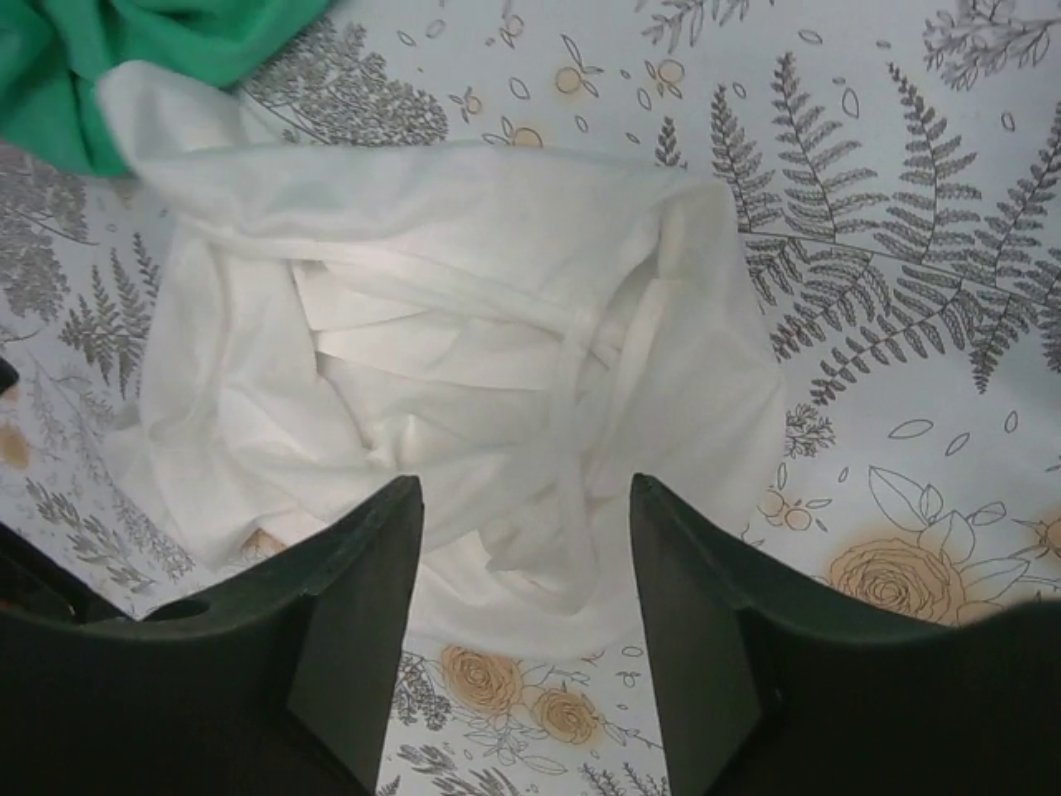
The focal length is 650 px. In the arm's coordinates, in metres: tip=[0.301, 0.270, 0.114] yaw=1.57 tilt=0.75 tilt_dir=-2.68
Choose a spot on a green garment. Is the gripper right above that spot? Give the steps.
Green garment: at (57, 42)
Going straight down, the gripper lands at: (602, 429)
Error right in the image: about -0.236 m
Error up in the image: about 0.141 m
Image right, in the arm's axes = (cos(yaw), sin(yaw)) = (cos(1.57), sin(1.57)) = (0.001, 1.000)
Image up, in the arm's axes = (-sin(yaw), cos(yaw)) = (-1.000, 0.001)
Move = error right * image right + error up * image up = -0.236 * (0.001, 1.000) + 0.141 * (-1.000, 0.001) = (-0.141, -0.236) m
New position = tip + move = (0.301, 0.270) + (-0.141, -0.236) = (0.160, 0.034) m
Length of the move = sqrt((-0.141)^2 + (-0.236)^2) = 0.275 m
Lined up (within 0.02 m)? 0.275 >= 0.02, so no
